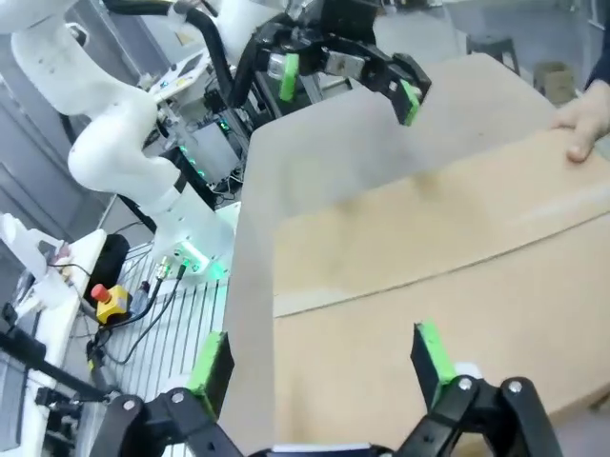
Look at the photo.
the depth at point (x=339, y=110), in centimeters? Digits only.
=> 69
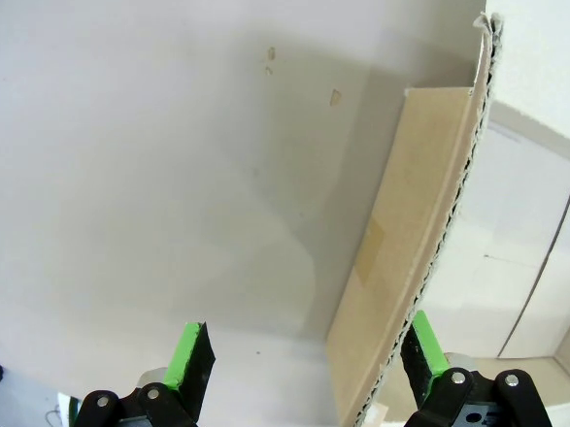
the depth at point (x=289, y=337), in centimeters? Digits only.
=> 33
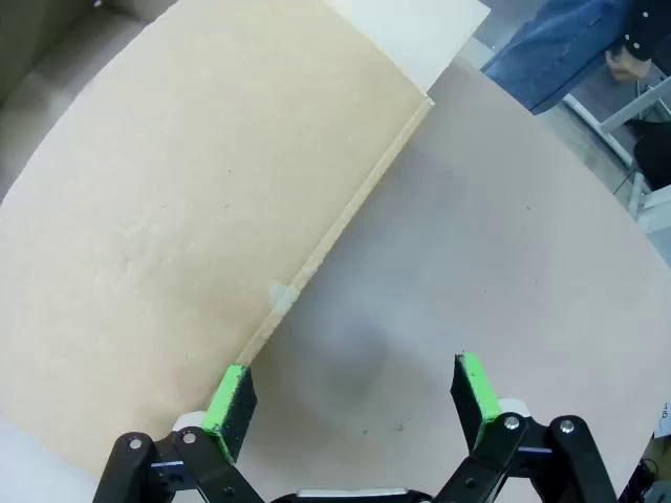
the depth at point (x=624, y=471), in centimeters? Digits only.
=> 27
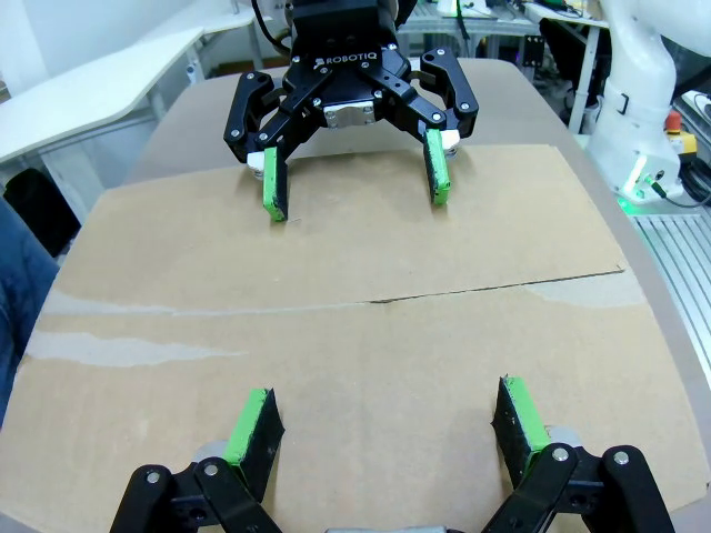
the depth at point (x=432, y=473), in centimeters? Digits only.
=> 13
